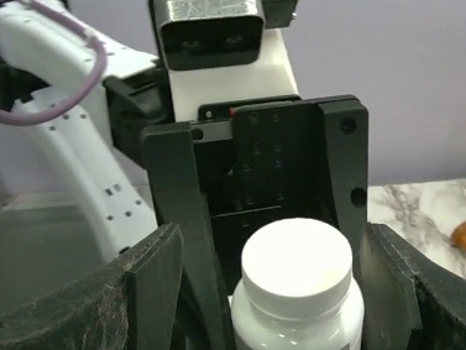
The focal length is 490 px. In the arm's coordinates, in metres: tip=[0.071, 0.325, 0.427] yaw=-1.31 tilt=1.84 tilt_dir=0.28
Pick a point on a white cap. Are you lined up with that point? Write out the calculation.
White cap: pixel (296, 259)
Spot straight below the gripper: (267, 280)
Offset right in the image ≈ 0.009 m
Offset up in the image ≈ 0.009 m
Image right, in the arm's axes = (cos(yaw), sin(yaw)) = (cos(-1.31), sin(-1.31)) = (0.258, -0.966)
Image up, in the arm's axes = (-sin(yaw), cos(yaw)) = (0.966, 0.258)
Move = offset right × image right + offset up × image up = 0.009 × (0.258, -0.966) + 0.009 × (0.966, 0.258) = (0.011, -0.006) m
Goal = tip + move = (0.071, 0.325) + (0.011, -0.006) = (0.082, 0.319) m
Distance to move = √(0.011² + (-0.006)²) = 0.013 m
Lined up (within 0.02 m)? 0.013 < 0.02, so yes
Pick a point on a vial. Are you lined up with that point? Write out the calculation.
Vial: pixel (298, 299)
Spot straight below the gripper: (267, 280)
Offset right in the image ≈ 0.009 m
Offset up in the image ≈ -0.008 m
Image right, in the arm's axes = (cos(yaw), sin(yaw)) = (cos(-1.31), sin(-1.31)) = (0.258, -0.966)
Image up, in the arm's axes = (-sin(yaw), cos(yaw)) = (0.966, 0.258)
Move = offset right × image right + offset up × image up = 0.009 × (0.258, -0.966) + (-0.008) × (0.966, 0.258) = (-0.005, -0.011) m
Goal = tip + move = (0.071, 0.325) + (-0.005, -0.011) = (0.066, 0.314) m
Distance to move = √((-0.005)² + (-0.011)²) = 0.012 m
Lined up (within 0.02 m)? 0.012 < 0.02, so yes
